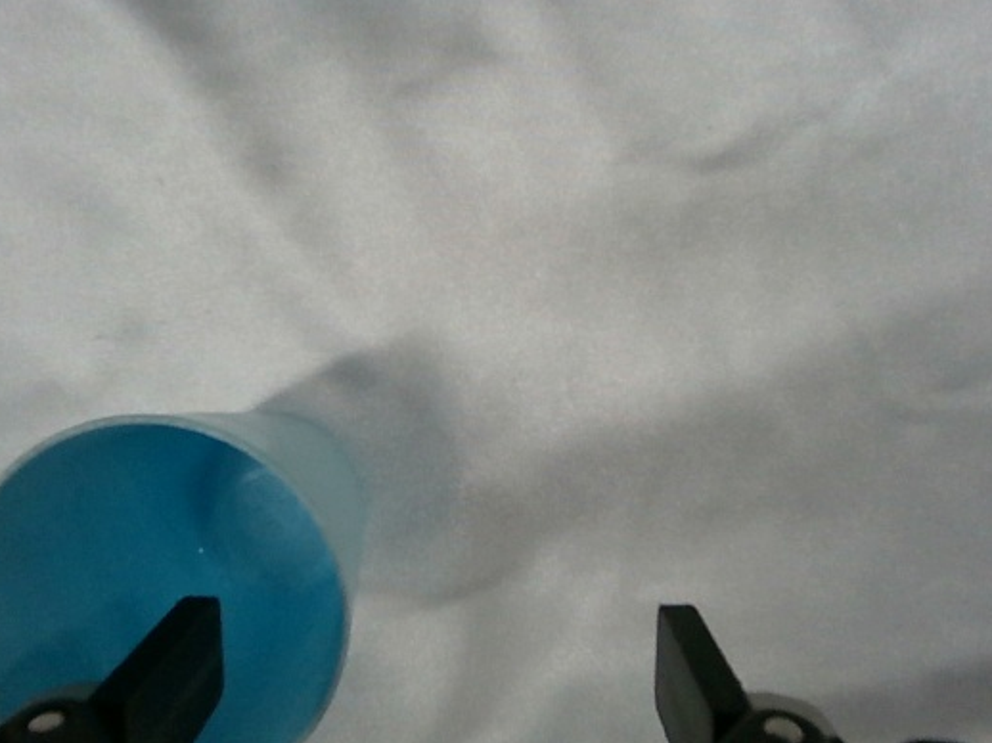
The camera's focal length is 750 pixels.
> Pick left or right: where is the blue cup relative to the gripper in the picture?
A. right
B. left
B. left
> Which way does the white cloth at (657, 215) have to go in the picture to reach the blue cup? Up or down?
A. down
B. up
A. down
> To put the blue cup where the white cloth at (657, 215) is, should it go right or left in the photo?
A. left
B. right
B. right
